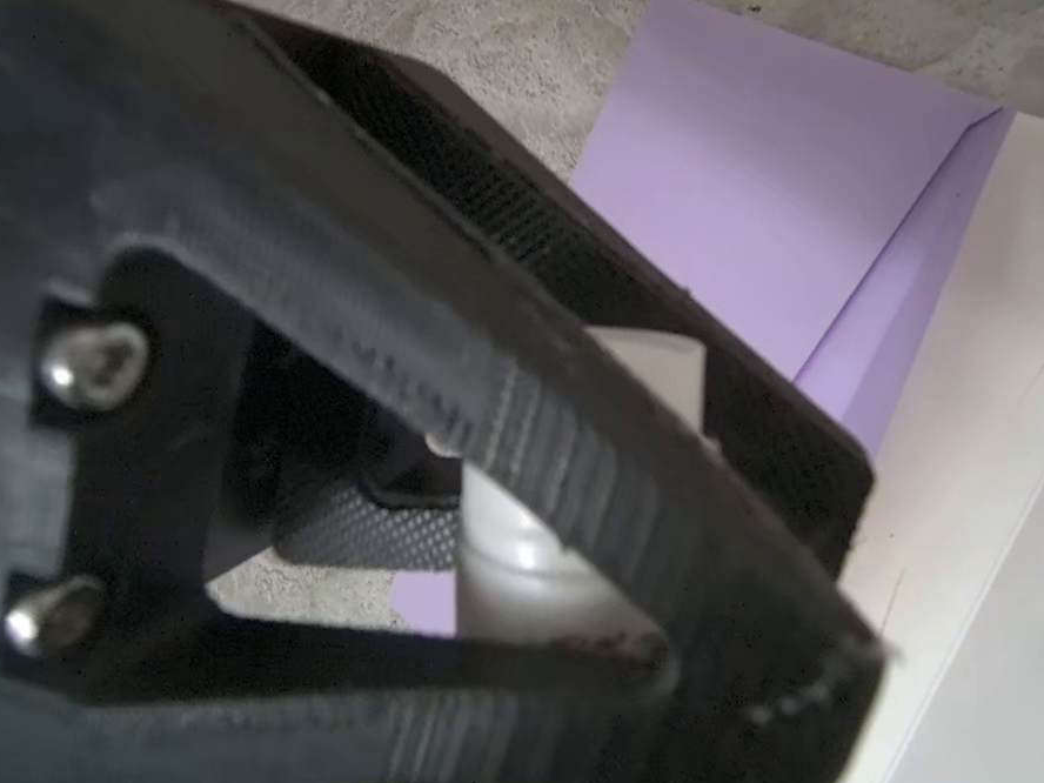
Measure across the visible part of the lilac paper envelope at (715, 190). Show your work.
Real size ≈ 11.7 cm
Edges: (589, 139), (944, 283)
Apparent size = √((944 − 589)² + (283 − 139)²) = 383 px
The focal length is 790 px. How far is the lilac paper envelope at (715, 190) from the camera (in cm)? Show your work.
Distance from the camera = focal length × real size / apparent size = 790 × 11.7 / 383 = 24.1 cm
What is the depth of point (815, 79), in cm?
22.7
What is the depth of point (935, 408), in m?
0.206
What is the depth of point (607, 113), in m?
0.265
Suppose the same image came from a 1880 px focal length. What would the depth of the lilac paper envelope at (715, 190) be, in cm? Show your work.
Distance from the camera = focal length × real size / apparent size = 1880 × 11.7 / 383 = 57.4 cm
